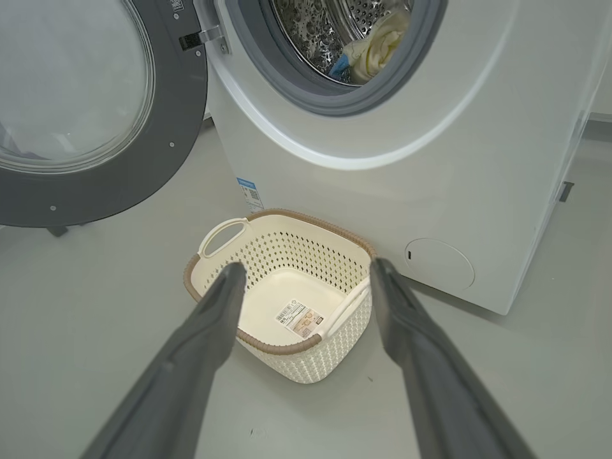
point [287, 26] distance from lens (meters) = 0.51
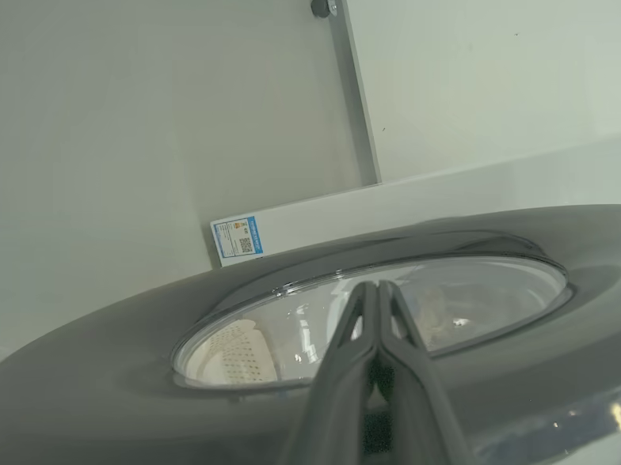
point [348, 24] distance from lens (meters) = 1.04
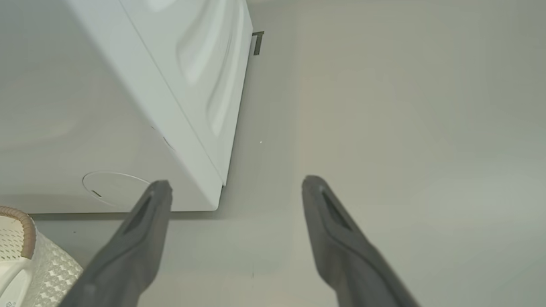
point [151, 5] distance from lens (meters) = 0.30
